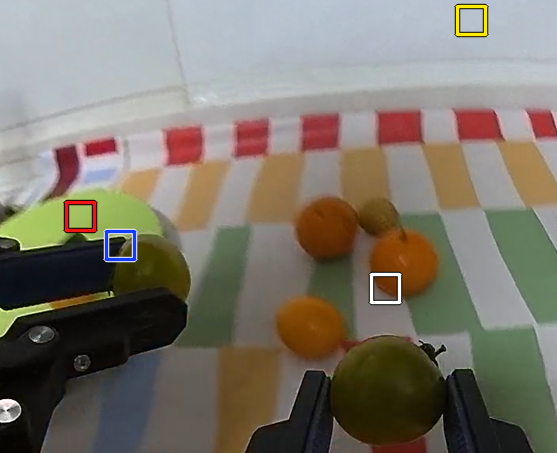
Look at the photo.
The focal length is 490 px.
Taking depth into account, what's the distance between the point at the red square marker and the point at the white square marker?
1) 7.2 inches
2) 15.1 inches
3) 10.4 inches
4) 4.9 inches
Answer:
3
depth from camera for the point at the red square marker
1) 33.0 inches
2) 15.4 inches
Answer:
2
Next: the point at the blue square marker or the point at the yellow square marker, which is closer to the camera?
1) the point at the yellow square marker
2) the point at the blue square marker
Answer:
2
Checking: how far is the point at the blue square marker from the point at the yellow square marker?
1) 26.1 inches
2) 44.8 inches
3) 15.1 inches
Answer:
3
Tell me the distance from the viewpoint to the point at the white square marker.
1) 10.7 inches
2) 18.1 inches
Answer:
1
